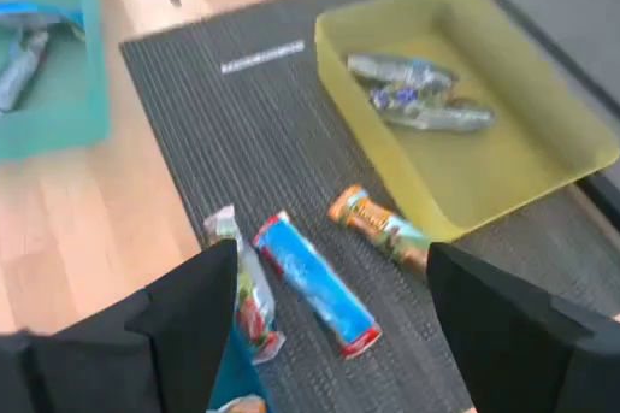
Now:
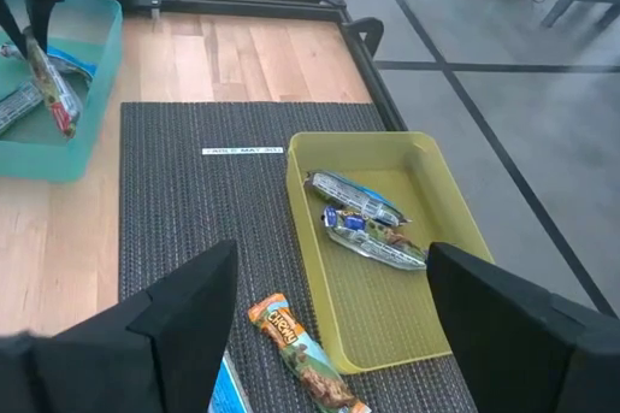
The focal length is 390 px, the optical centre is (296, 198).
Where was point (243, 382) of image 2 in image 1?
[346, 278]
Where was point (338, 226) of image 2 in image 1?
[390, 105]
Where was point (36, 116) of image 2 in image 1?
[40, 79]
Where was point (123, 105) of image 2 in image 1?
[121, 44]
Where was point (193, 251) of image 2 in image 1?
[251, 172]
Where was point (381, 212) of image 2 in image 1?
[429, 77]
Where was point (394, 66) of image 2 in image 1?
out of view
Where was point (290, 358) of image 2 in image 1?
[386, 243]
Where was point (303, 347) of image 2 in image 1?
[396, 228]
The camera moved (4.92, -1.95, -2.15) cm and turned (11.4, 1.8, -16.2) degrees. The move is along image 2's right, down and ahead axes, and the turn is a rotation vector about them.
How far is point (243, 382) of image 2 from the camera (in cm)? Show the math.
Match in image 1: (346, 278)
Lens distortion: small
Corrected for the turn = (346, 278) rotated by (-11.4, -1.8, 16.2) degrees = (299, 372)
Shift in x = 299 - 243 = 56 px
Pixels from centre = 299 - 296 = 3 px
Depth = (focal length · move right - pixels from centre · move ahead) / shift = (390 · 4.92 - 3 · (-2.15)) / 56 = (1918.8 - (-6.45)) / 56 = 1925.25 / 56 = 34.4 cm
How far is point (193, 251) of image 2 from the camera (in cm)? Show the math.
Match in image 1: (251, 172)
Lens distortion: small
Corrected for the turn = (251, 172) rotated by (-11.4, -1.8, 16.2) degrees = (237, 236)
Shift in x = 237 - 193 = 44 px
Pixels from centre = 237 - 296 = -59 px
Depth = (focal length · move right - pixels from centre · move ahead) / shift = (390 · 4.92 - (-59) · (-2.15)) / 44 = (1918.8 - 126.85) / 44 = 1791.95 / 44 = 40.7 cm
